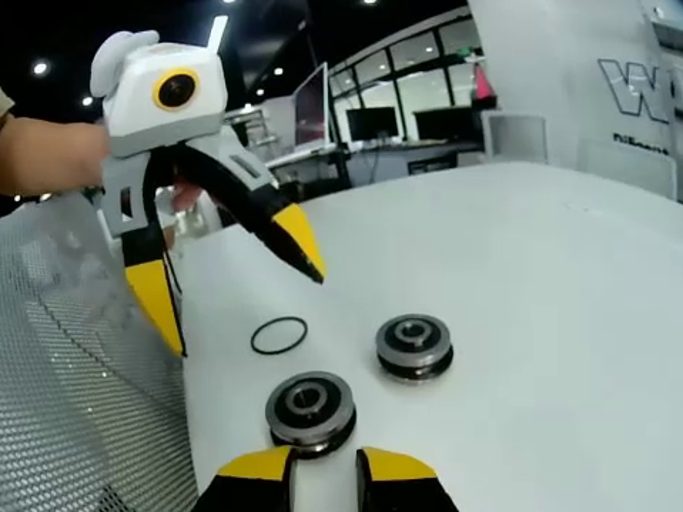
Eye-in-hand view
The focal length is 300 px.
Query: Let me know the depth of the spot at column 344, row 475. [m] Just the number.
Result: 0.10
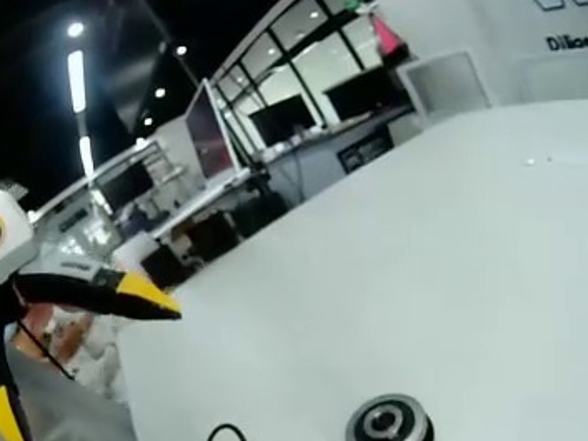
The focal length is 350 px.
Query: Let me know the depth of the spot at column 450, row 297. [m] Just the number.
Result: 0.25
